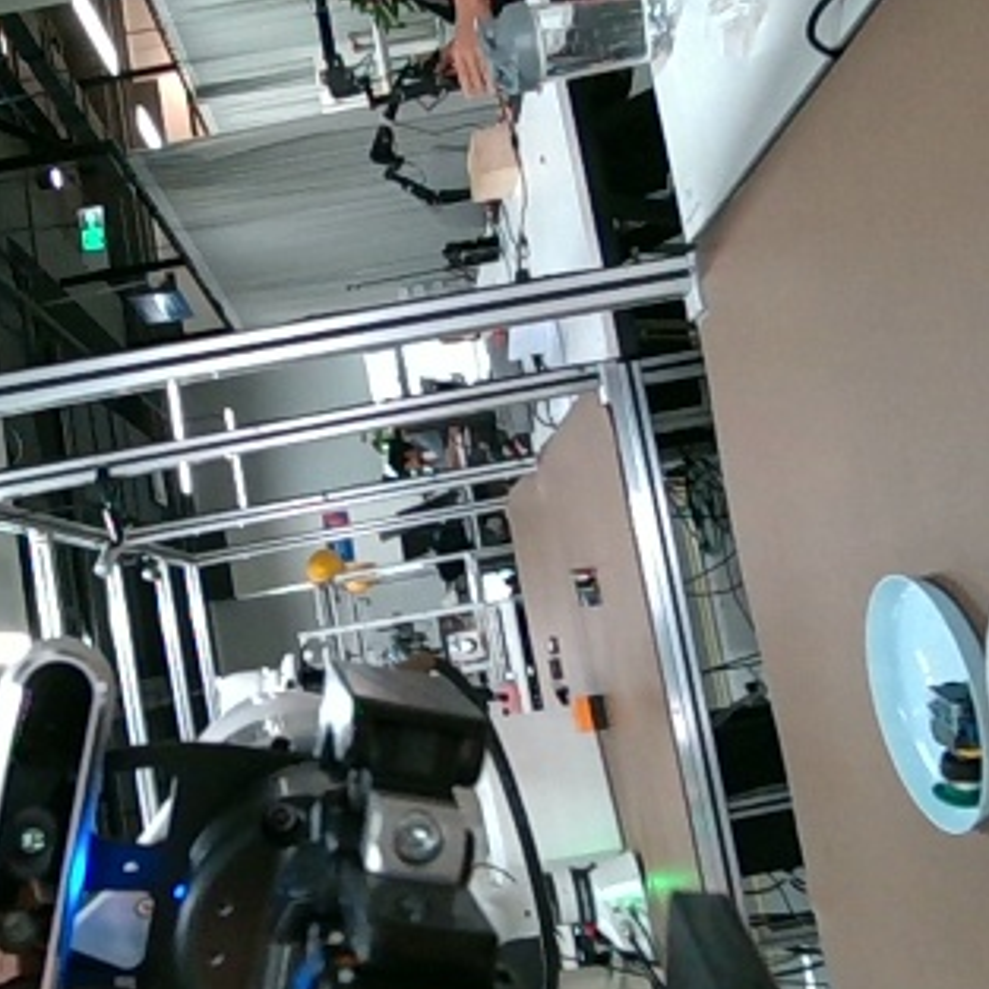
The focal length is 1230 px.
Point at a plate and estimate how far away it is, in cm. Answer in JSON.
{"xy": [927, 649], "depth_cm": 85.2}
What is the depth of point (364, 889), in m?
0.208
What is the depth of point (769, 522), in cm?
125.9
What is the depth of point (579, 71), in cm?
131.8
